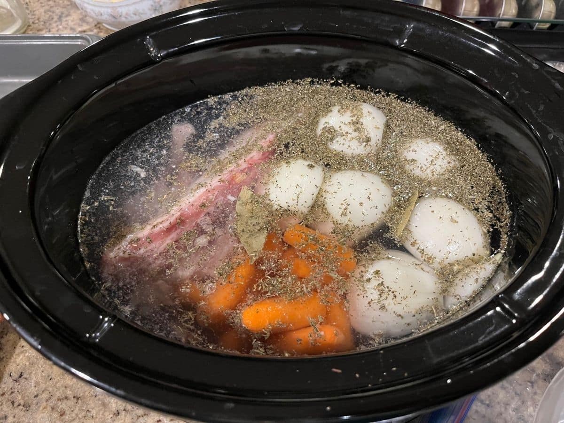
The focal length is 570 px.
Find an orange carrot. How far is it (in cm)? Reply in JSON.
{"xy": [282, 314], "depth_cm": 33.1}
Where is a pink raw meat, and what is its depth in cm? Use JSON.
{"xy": [192, 221], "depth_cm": 37.1}
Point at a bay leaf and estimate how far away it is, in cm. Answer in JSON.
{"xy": [251, 223], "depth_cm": 36.4}
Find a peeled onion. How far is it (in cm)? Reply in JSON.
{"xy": [394, 296], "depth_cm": 33.7}
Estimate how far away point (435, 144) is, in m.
0.401
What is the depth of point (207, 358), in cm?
27.9
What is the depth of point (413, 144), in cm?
40.1
